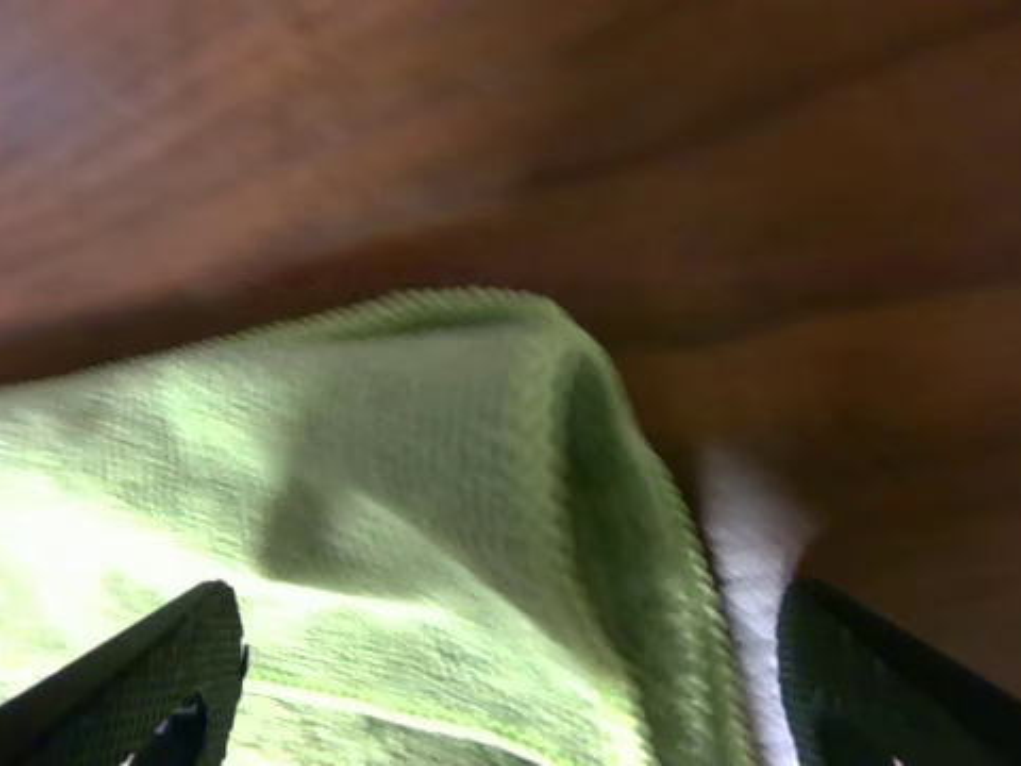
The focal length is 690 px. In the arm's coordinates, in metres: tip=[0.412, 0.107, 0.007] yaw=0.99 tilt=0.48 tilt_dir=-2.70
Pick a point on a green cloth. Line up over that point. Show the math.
Green cloth: at (377, 458)
Going straight down, the gripper lands at: (500, 633)
Gap right in the picture ≈ -0.014 m
Gap up in the picture ≈ 0.025 m
Picture right, in the arm's axes = (cos(yaw), sin(yaw)) = (cos(0.99), sin(0.99)) = (0.549, 0.836)
Picture up, in the arm's axes = (-sin(yaw), cos(yaw)) = (-0.836, 0.549)
Move = gap right * picture right + gap up * picture up = -0.014 * (0.549, 0.836) + 0.025 * (-0.836, 0.549) = (-0.029, 0.002) m
Goal = tip + move = (0.412, 0.107) + (-0.029, 0.002) = (0.383, 0.109) m
Distance to move = sqrt((-0.029)^2 + 0.002^2) = 0.029 m
Lined up before the move (within 0.02 m)? 0.029 >= 0.02, so no
